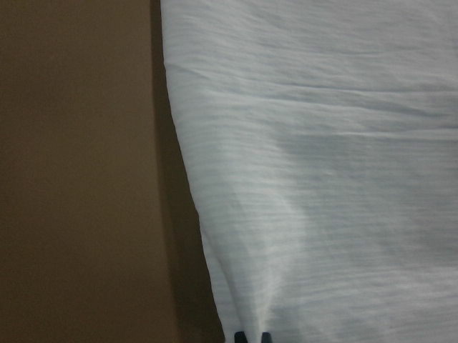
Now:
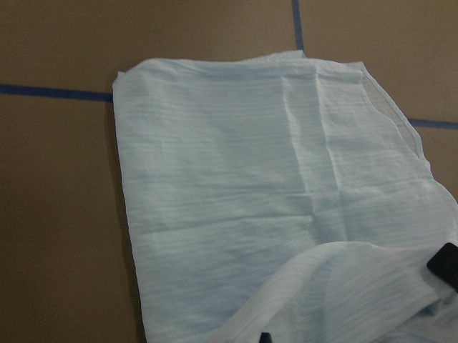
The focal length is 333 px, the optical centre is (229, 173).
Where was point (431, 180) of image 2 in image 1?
out of view
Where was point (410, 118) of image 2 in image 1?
out of view
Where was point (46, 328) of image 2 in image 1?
[33, 201]
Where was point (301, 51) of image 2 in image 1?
out of view
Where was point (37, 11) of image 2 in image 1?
out of view
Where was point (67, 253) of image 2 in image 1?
[64, 84]
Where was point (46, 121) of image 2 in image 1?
out of view
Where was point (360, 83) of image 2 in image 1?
out of view
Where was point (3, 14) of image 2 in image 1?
out of view
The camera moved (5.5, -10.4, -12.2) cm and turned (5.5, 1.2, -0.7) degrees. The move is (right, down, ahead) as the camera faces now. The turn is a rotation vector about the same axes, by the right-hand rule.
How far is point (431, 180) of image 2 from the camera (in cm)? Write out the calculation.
Match in image 1: out of view, so can't triangulate
Estimated depth ~ 40.4 cm
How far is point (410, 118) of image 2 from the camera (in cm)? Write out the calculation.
Match in image 1: out of view, so can't triangulate
Estimated depth ~ 42.9 cm
